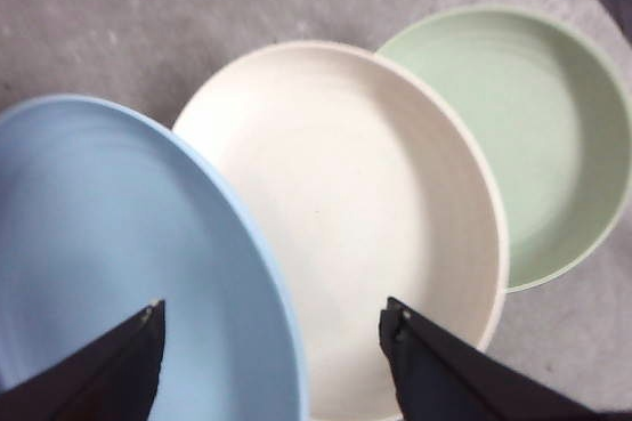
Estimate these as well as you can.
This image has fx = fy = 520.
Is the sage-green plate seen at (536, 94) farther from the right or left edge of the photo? Left
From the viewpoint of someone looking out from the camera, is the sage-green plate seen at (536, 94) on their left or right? Right
